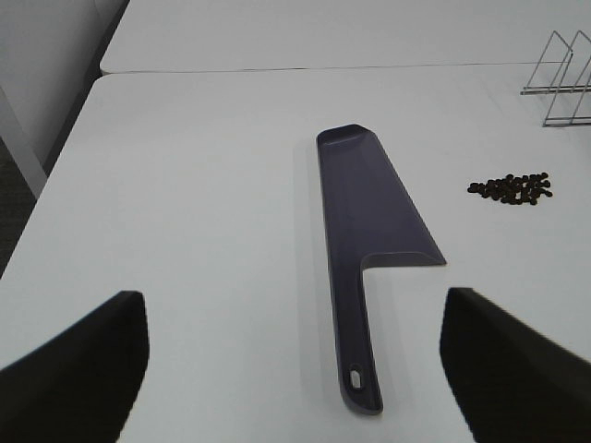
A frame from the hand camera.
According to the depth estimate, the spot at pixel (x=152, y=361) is 0.389m from the camera.
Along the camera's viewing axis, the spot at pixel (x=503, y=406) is 0.092m out.
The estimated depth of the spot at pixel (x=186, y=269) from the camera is 0.452m.
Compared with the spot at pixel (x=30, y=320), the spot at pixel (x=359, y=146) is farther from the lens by 0.157m.
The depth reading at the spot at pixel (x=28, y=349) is 0.399m.
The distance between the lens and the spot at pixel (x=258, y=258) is 0.460m.
